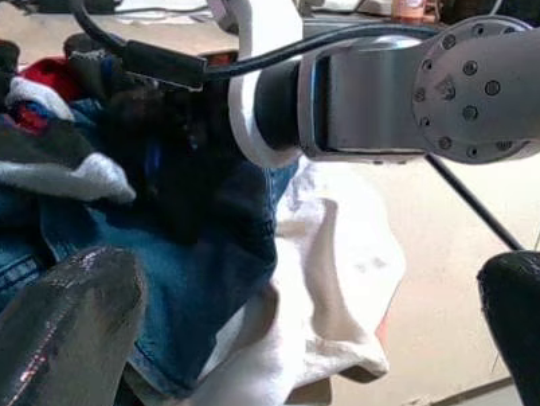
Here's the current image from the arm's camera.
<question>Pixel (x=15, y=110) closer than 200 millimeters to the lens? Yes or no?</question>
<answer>no</answer>
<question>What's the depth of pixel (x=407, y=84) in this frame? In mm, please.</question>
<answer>225</answer>
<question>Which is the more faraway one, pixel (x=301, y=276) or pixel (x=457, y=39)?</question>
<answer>pixel (x=301, y=276)</answer>
